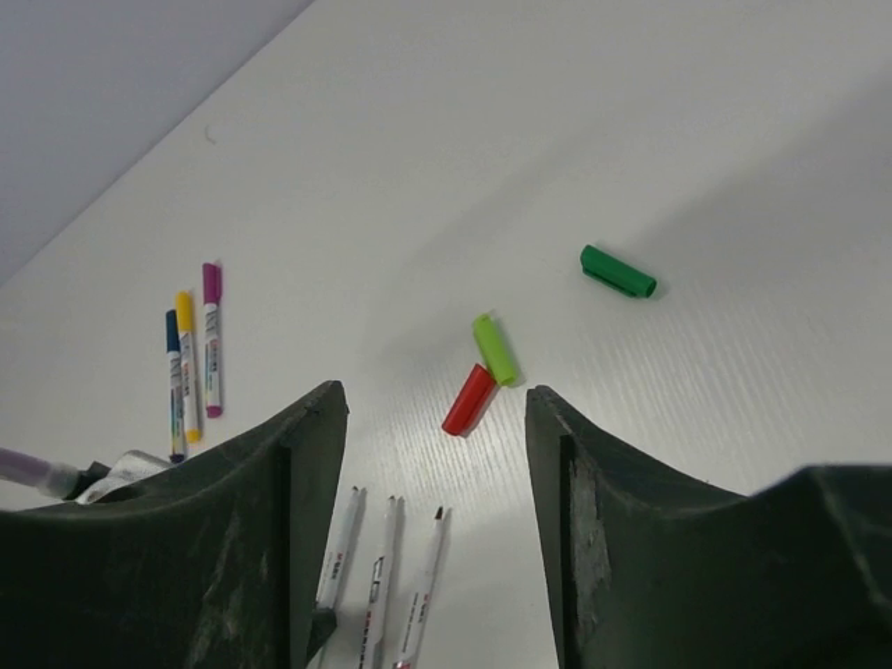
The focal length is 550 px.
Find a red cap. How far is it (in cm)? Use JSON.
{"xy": [468, 400], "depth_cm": 30.4}
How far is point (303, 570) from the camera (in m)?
0.11
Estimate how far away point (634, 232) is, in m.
0.29
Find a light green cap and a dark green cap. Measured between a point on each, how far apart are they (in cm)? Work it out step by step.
Light green cap: at (494, 350), depth ≈ 30.4 cm
Dark green cap: at (618, 272), depth ≈ 27.7 cm
Gap across the image ≈ 7.3 cm
Depth gap = 30.4 - 27.7 = 2.7 cm
Distance = sqrt(gap across the image^2 + depth gap^2) = sqrt(7.3^2 + 2.7^2) = 7.8 cm
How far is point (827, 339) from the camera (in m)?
0.23
